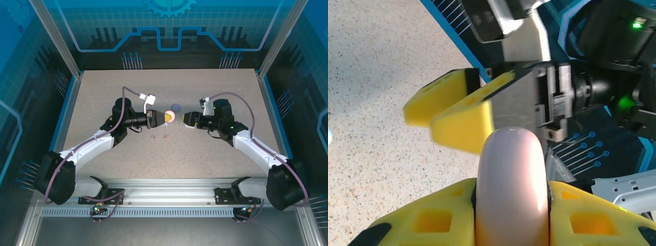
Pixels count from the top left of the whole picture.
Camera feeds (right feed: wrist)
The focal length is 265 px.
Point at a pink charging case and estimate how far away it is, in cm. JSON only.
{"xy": [511, 174], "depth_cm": 6.8}
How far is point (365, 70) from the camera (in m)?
0.401
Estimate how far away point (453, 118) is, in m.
0.150
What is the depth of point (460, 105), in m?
0.159
